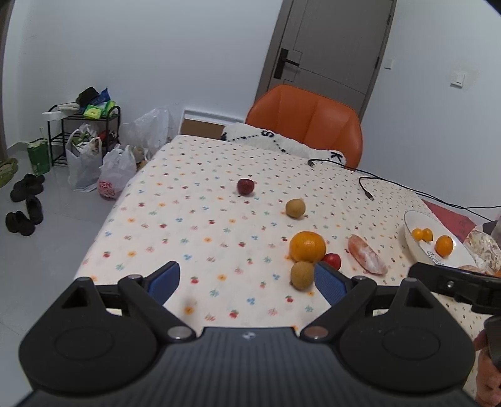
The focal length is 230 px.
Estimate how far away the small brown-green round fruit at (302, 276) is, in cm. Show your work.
Physical span ≈ 2.7 cm
Edge pixels: (302, 261), (302, 290)
Apparent span = 290 - 261 = 29 px
Depth = focal length · physical span / apparent span = 230 · 2.7 / 29 = 21.4 cm
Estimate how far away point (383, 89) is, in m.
1.356
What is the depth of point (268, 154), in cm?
50.5
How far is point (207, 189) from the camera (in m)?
0.325
